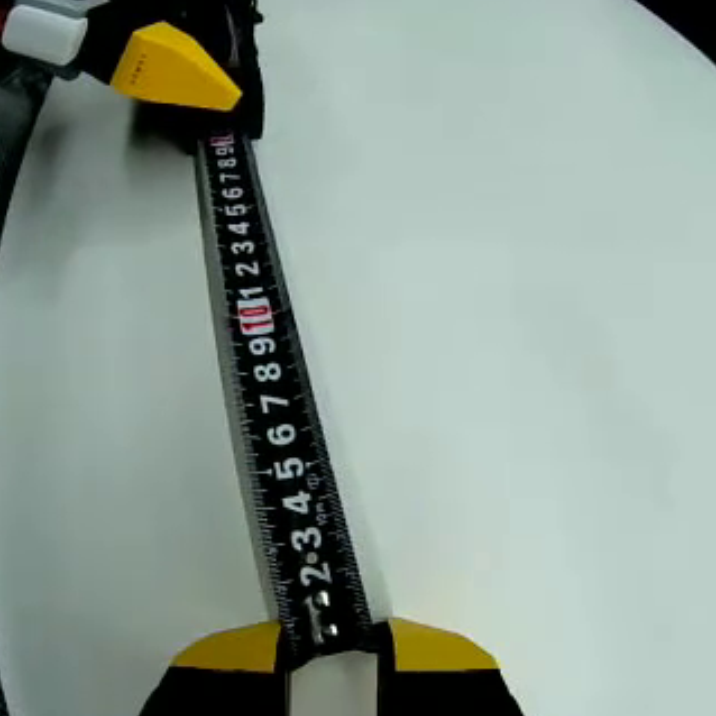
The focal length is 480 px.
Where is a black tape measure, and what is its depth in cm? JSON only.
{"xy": [288, 479], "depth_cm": 12.2}
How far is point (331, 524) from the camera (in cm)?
11.8
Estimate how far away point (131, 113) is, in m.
0.21
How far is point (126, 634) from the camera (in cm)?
12.6
